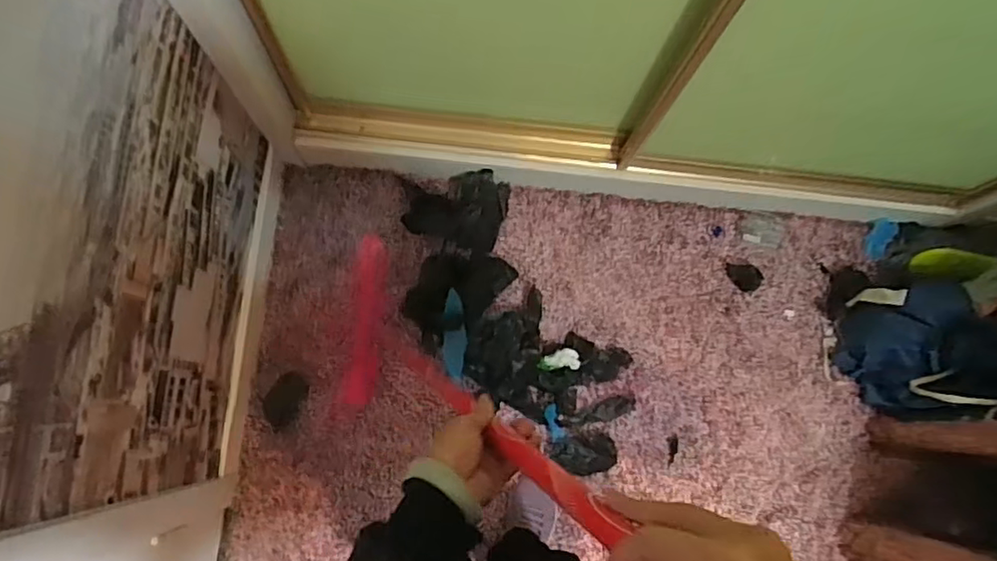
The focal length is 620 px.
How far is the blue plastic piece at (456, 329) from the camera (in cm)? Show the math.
Edge pixels: (455, 289), (454, 380)
Actual size ≈ 18.0 cm
Size in the image = √((455 − 454)² + (380 − 289)²) = 91 px
Depth = focal length × actual size / size in the image = 620 × 18.0 / 91 = 122.6 cm
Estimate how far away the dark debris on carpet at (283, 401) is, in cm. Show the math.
Edge pixels: (304, 374), (269, 425)
Actual size ≈ 12.5 cm
Size in the image = √((304 − 269)² + (425 − 374)²) = 62 px
Depth = focal length × actual size / size in the image = 620 × 12.5 / 62 = 125.0 cm
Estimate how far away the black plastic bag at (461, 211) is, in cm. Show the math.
Edge pixels: (401, 216), (506, 216)
Actual size ≈ 21.7 cm
Size in the image = 506 − 401 = 105 px
Depth = focal length × actual size / size in the image = 620 × 21.7 / 105 = 128.1 cm
